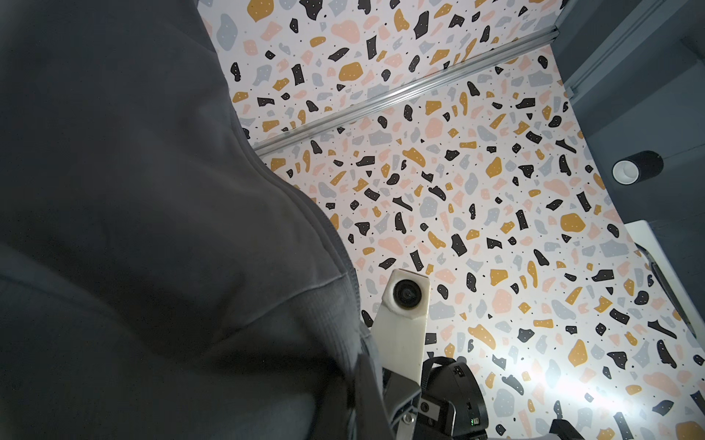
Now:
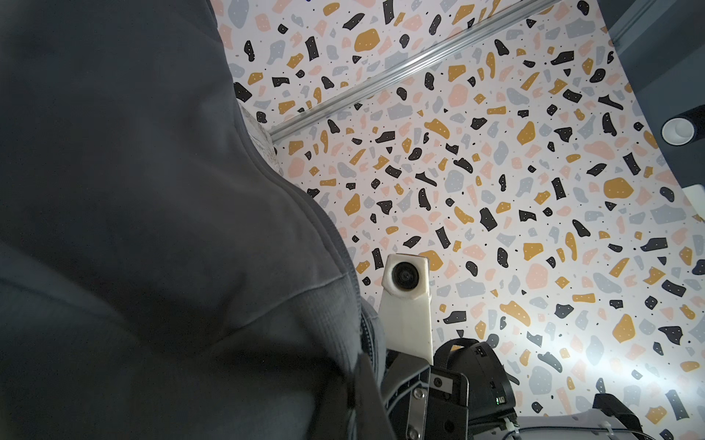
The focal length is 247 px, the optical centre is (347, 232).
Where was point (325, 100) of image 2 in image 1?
[309, 122]
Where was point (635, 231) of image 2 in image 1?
[587, 263]
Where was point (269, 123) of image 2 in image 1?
[252, 139]
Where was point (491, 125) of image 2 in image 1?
[463, 158]
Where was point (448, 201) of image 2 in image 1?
[423, 226]
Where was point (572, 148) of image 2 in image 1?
[533, 184]
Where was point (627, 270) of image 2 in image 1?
[580, 298]
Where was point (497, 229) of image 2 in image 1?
[466, 255]
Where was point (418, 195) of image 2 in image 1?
[394, 218]
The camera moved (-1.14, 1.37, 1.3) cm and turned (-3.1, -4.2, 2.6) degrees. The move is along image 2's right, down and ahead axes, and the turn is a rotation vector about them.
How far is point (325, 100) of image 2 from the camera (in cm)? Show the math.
Match in image 1: (309, 122)
Lens distortion: small, but non-square pixels can throw off triangulation
Depth by eye ≈ 71.2 cm
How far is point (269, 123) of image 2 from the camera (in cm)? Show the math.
Match in image 1: (252, 139)
Lens distortion: small
Without the rotation = (252, 139) rotated by (3.1, 4.2, -2.6) degrees = (266, 130)
Shift in y = 130 - 123 = 7 px, too small to triangulate
Depth by eye ≈ 71.5 cm
